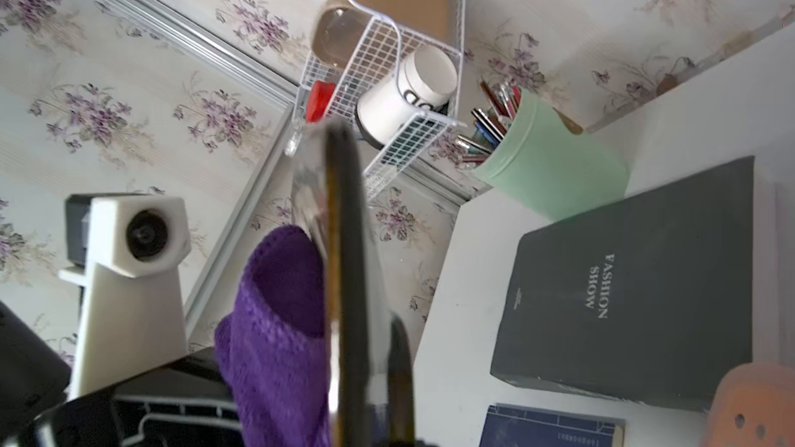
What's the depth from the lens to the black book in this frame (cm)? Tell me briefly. The black book sits about 36.7 centimeters away.
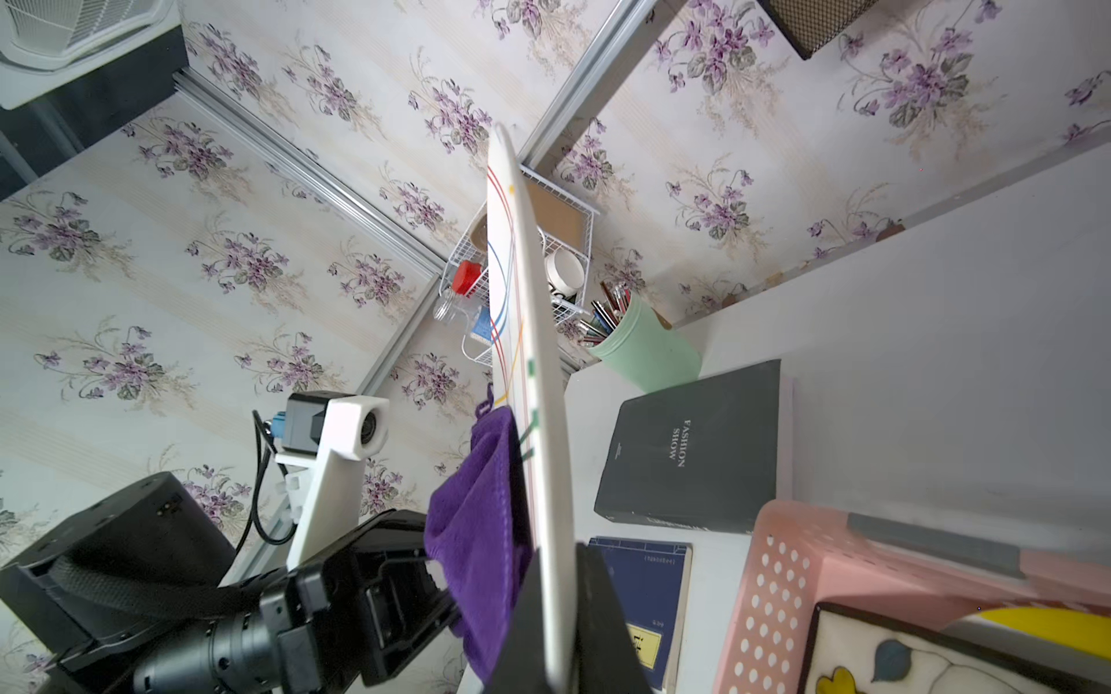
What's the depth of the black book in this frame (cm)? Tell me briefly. The black book sits about 47.4 centimeters away.
